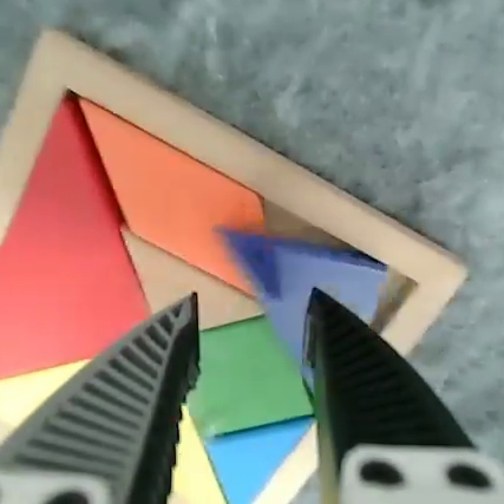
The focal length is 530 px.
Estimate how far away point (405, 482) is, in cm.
7.1
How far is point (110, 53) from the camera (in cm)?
13.1
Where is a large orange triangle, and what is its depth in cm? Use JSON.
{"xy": [176, 196], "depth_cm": 13.5}
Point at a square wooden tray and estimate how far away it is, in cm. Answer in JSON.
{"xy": [41, 61], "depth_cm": 12.4}
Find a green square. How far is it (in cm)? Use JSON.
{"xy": [247, 374], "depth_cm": 15.4}
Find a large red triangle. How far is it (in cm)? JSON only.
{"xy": [53, 263], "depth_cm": 14.3}
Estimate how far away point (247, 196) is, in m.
0.134
